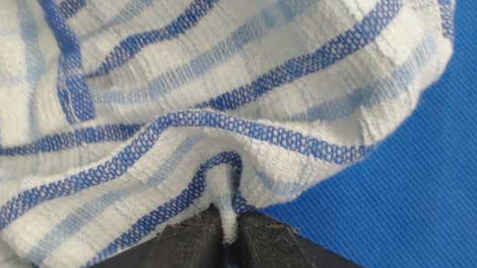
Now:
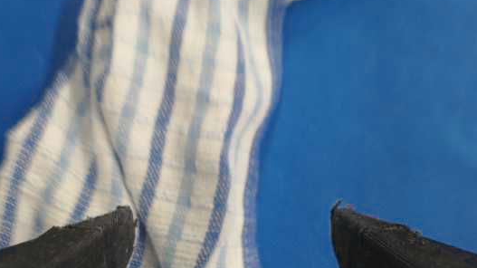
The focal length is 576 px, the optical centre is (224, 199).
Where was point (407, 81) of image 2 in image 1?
out of view
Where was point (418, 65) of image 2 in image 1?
out of view
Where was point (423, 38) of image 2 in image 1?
out of view
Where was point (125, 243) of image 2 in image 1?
on the gripper
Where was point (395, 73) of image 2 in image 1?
out of view
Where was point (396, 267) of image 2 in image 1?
on the gripper
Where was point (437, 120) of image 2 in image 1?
out of view
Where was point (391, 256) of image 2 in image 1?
on the gripper
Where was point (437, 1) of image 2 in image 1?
out of view
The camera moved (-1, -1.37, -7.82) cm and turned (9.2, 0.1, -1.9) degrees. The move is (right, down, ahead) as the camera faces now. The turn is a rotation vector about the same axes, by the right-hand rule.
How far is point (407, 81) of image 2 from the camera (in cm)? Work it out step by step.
In image 1: out of view, so can't triangulate
Depth ≈ 26.9 cm
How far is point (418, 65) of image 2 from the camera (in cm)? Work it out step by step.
In image 1: out of view, so can't triangulate
Depth ≈ 27.1 cm
